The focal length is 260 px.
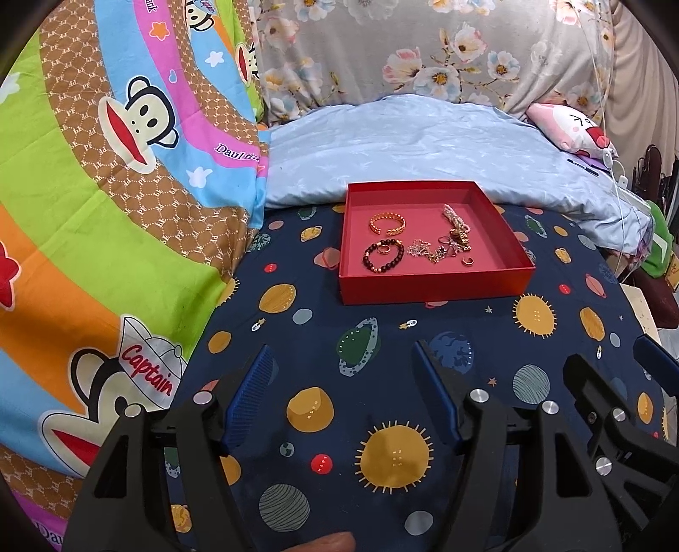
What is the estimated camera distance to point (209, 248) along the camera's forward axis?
368mm

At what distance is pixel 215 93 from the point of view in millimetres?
544

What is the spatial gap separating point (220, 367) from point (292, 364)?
89 millimetres

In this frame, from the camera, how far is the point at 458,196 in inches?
17.44

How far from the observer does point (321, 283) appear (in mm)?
349

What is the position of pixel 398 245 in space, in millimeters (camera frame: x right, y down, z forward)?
(87, -45, 380)

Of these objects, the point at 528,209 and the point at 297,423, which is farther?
the point at 528,209

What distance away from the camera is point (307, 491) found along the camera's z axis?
169 mm

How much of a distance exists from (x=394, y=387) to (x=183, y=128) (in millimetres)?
624

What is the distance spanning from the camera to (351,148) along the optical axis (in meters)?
0.616

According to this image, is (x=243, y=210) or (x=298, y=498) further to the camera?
(x=243, y=210)

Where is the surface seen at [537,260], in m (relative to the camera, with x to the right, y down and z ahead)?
(0.312, -0.025, 0.325)

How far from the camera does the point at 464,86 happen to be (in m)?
0.854

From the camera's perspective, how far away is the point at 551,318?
251mm

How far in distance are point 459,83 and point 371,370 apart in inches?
49.00

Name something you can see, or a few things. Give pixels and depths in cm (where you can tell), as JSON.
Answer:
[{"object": "light blue duvet", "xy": [416, 149], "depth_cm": 58.9}, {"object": "colourful monkey-print blanket", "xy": [106, 191]}, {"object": "gold bangle", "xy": [387, 223]}, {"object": "pearl strand", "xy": [455, 217]}, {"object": "dark bead bracelet", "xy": [383, 255]}, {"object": "shallow red tray", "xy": [433, 289], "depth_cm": 28.5}]

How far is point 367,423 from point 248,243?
360 millimetres

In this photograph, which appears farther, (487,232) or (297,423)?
(487,232)
